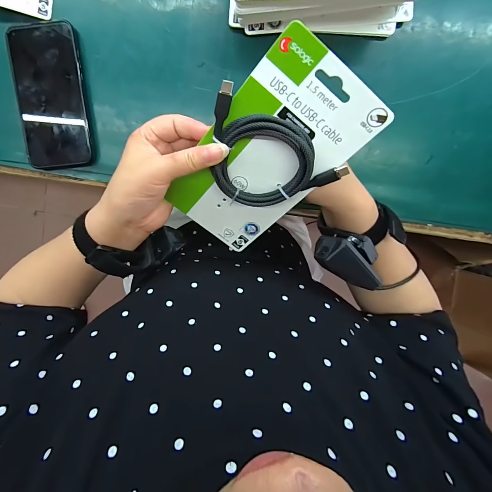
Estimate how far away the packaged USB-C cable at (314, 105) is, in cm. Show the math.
Edges: (340, 58), (172, 227)
Actual span across the line of sight ≈ 19.5 cm
Span in pixels = sqrt((340 - 172)^2 + (227 - 58)^2) = 238 px
Focal length ≈ 280 px
Distance from the camera = focal length * actual span / span in pixels = 280 * 19.5 / 238 = 22.9 cm
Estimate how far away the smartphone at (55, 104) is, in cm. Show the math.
Edges: (39, 22), (60, 168)
Actual span across the line of sight ≈ 17.0 cm
Span in pixels = sqrt((60 - 39)^2 + (168 - 22)^2) = 148 px
Distance from the camera = focal length * actual span / span in pixels = 280 * 17.0 / 148 = 32.2 cm
